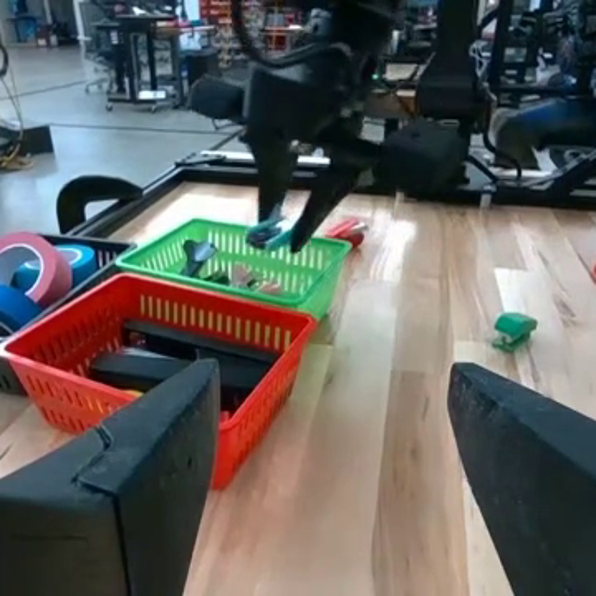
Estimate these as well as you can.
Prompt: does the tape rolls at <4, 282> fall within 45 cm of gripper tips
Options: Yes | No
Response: Yes

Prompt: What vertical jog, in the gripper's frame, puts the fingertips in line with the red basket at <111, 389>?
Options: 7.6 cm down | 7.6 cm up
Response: 7.6 cm down

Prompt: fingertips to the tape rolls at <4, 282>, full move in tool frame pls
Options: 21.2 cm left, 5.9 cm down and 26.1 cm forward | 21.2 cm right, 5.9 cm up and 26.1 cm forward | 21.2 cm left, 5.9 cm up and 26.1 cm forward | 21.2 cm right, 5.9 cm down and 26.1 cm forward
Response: 21.2 cm left, 5.9 cm down and 26.1 cm forward

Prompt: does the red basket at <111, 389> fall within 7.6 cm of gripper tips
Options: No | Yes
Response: No

